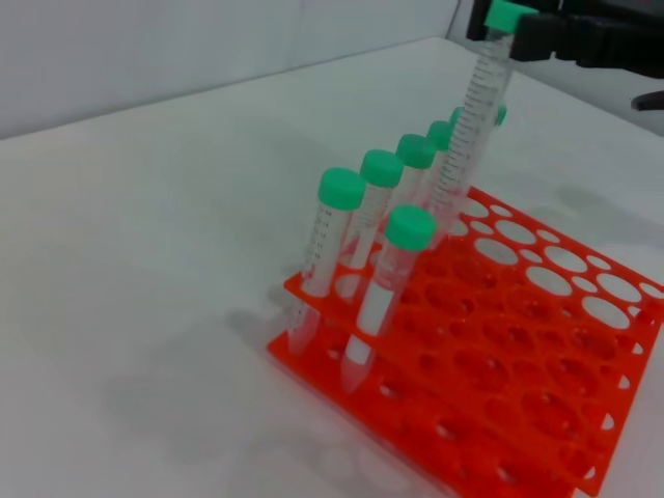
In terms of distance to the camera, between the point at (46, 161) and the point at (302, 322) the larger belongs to the point at (46, 161).
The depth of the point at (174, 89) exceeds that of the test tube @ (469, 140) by two hundred twenty-four millimetres.
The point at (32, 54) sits four hundred forty-nine millimetres from the camera.
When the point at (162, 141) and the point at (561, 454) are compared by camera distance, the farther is the point at (162, 141).
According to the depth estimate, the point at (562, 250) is four hundred seventy-one millimetres from the camera.
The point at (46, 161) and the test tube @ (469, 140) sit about two hundred ninety millimetres from each other.
